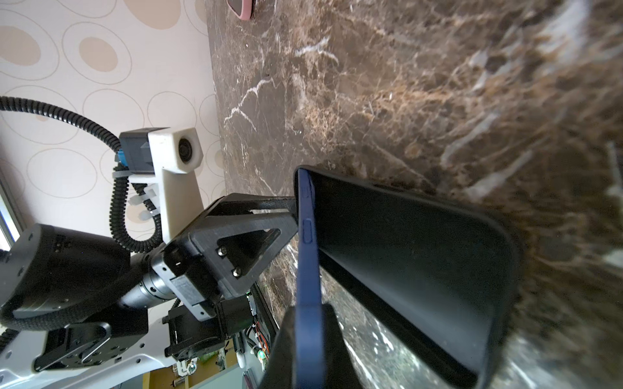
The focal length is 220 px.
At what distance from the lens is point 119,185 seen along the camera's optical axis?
0.176 metres

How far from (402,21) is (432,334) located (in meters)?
0.135

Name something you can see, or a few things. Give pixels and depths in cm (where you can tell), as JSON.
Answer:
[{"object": "phone", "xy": [305, 256], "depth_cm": 9.5}, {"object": "case", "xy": [421, 269]}]

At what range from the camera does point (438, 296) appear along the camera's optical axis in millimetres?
96

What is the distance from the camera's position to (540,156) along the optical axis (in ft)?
0.216

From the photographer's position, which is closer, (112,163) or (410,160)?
(410,160)

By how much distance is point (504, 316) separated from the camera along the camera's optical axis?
3.05 inches

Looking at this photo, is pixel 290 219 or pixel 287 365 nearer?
pixel 287 365

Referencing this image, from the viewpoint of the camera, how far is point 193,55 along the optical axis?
53.0 cm

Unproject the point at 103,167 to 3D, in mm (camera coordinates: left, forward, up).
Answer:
(485, 505, 55)

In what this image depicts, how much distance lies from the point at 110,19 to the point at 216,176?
37.1 cm

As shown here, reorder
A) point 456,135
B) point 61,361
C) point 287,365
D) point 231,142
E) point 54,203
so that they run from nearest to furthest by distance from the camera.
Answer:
point 287,365
point 456,135
point 61,361
point 231,142
point 54,203

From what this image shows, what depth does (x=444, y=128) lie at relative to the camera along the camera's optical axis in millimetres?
88

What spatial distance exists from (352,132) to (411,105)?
0.041 m

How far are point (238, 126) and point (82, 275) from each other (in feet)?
0.899

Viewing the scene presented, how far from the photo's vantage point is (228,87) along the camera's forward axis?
0.391 m

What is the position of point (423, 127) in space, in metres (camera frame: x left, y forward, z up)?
(-0.049, 0.096, 0.027)

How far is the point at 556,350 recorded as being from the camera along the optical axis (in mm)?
69
